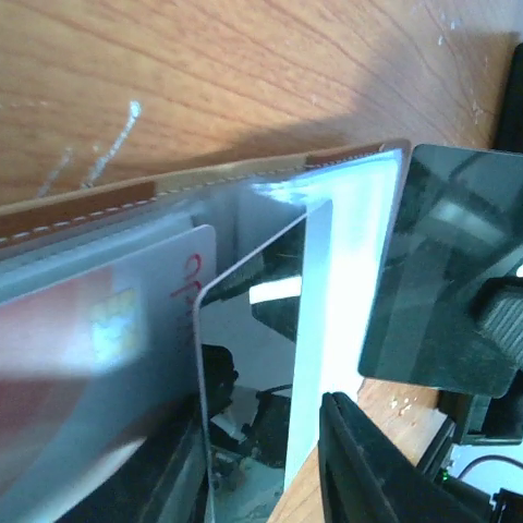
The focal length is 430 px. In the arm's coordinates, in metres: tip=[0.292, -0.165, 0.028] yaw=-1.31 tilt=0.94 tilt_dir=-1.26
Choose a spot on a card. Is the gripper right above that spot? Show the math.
Card: at (43, 389)
Going straight down, the gripper lands at: (265, 418)
Gap right in the picture ≈ -0.038 m
Gap up in the picture ≈ 0.028 m
Picture right, in the arm's axes = (cos(yaw), sin(yaw)) = (cos(-1.31), sin(-1.31)) = (0.258, -0.966)
Picture up, in the arm's axes = (-sin(yaw), cos(yaw)) = (0.966, 0.258)
Move = gap right · picture right + gap up · picture up = -0.038 · (0.258, -0.966) + 0.028 · (0.966, 0.258) = (0.017, 0.044) m
Target = tip + move = (0.292, -0.165) + (0.017, 0.044) = (0.309, -0.121) m
Length of the move = √(0.017² + 0.044²) = 0.047 m
Lined up (within 0.02 m)? 0.047 ≥ 0.02, so no
